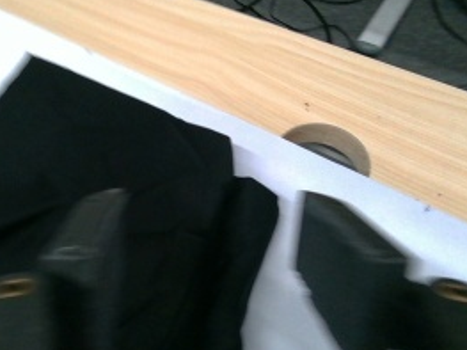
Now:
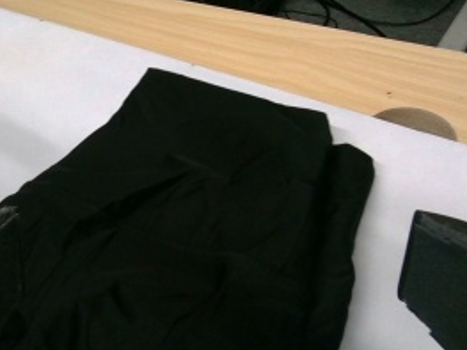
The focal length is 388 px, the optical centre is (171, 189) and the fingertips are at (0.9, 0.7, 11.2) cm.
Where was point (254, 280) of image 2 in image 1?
out of view
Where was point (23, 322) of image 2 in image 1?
out of view
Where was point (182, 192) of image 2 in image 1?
[46, 235]
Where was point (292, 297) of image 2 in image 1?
out of view
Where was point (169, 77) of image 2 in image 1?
[55, 71]
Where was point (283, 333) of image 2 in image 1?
out of view
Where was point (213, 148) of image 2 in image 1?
[95, 172]
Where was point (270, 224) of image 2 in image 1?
[146, 291]
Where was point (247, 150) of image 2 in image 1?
[134, 180]
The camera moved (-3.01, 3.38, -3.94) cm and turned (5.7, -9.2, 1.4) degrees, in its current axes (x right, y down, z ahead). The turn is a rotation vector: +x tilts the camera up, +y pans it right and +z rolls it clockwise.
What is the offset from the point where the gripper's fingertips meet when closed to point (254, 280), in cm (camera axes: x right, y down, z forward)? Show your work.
Match in image 1: out of view, so can't triangulate
Depth by eye ≈ 15.6 cm
Right of the camera = (x - centre x) × depth / focal length = (254 - 171) × 15.6 / 388 = 3.3 cm
Down from the camera = (y - centre y) × depth / focal length = (280 - 189) × 15.6 / 388 = 3.7 cm
From the fingertips = (right, down, depth) - fingertips = (3.3, 3.7, 15.6) - (0.9, 0.7, 11.2) = (2.4, 3.0, 4.4) cm
Between the fingers? no
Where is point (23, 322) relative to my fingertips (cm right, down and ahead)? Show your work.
Match in image 1: out of view, so can't triangulate
Depth by eye ≈ 18.7 cm
Right of the camera = (x - centre x) × depth / focal length = (23 - 171) × 18.7 / 388 = -7.1 cm
Down from the camera = (y - centre y) × depth / focal length = (322 - 189) × 18.7 / 388 = 6.4 cm
From the fingertips = (right, down, depth) - fingertips = (-7.1, 6.4, 18.7) - (0.9, 0.7, 11.2) = (-8.0, 5.7, 7.5) cm
Between the fingers? no
